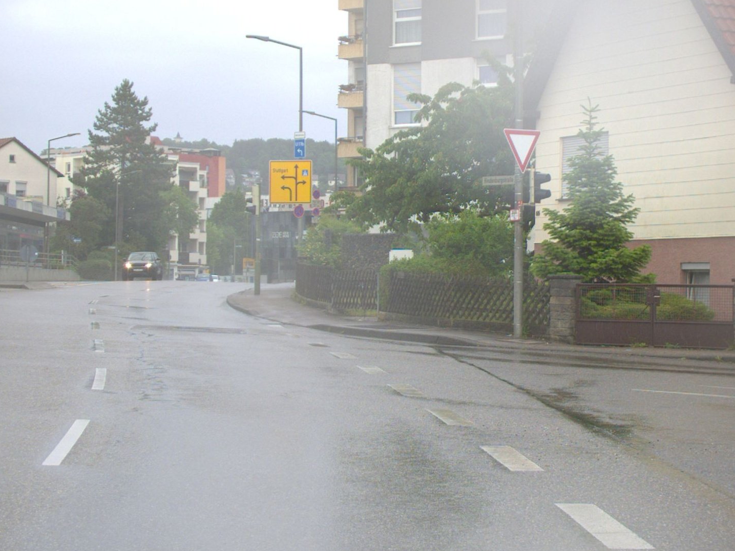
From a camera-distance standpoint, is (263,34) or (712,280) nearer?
(712,280)

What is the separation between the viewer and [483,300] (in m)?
31.3

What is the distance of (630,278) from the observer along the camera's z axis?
98.7 ft

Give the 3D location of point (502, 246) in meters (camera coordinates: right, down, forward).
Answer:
(2.64, -0.55, 34.16)

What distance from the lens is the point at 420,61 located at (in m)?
62.6

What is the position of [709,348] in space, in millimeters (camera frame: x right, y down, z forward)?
(5349, 1133, 27482)

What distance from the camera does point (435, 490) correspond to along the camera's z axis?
1125cm

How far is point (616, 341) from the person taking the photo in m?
28.5

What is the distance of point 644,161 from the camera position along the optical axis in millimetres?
33893

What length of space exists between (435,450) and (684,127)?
2071 centimetres

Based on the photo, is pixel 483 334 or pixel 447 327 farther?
pixel 447 327

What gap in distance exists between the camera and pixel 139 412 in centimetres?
1545

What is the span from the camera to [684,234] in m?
32.8

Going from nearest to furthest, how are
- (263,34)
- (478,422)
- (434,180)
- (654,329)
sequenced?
(478,422) → (654,329) → (434,180) → (263,34)

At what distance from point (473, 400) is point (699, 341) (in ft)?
35.2

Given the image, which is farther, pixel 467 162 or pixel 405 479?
pixel 467 162

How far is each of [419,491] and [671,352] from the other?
1541cm

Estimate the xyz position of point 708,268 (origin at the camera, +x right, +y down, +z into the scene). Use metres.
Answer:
(6.27, -0.12, 32.26)

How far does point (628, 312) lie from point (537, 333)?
159 cm

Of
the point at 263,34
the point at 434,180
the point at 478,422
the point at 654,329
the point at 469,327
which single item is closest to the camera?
the point at 478,422

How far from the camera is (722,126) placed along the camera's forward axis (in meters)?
31.8

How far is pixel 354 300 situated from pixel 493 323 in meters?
7.44

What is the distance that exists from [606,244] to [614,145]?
540 centimetres
